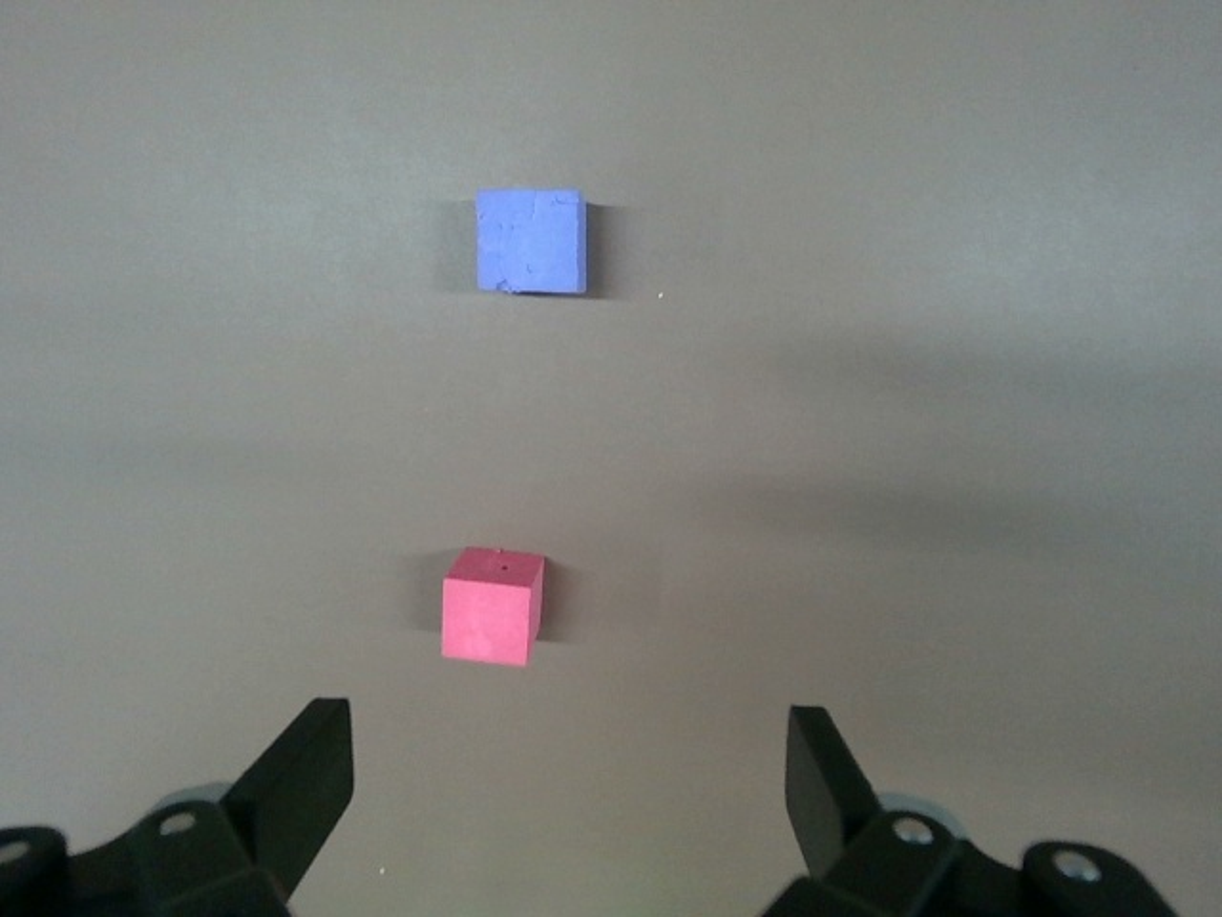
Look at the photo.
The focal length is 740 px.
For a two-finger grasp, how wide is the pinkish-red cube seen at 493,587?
It's about 6.5 centimeters across.
